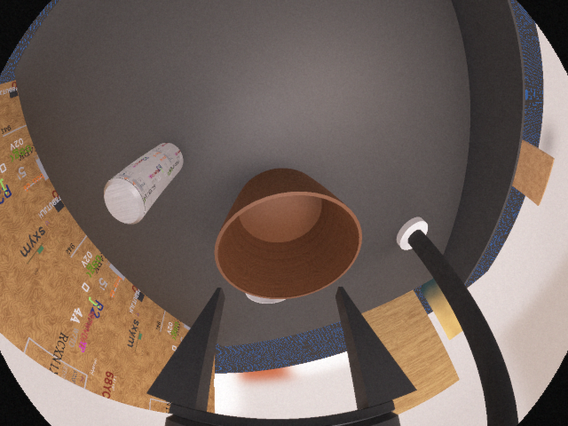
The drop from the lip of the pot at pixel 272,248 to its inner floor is 11.1 cm.
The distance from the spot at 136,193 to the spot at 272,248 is 25.4 cm.
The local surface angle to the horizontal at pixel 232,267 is 82 deg.
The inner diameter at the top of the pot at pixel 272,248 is 17.9 cm.
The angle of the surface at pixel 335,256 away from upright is 9 deg.
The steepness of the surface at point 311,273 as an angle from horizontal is 81 deg.
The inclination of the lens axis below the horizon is 55 deg.
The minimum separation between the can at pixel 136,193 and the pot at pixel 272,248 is 8.1 cm.
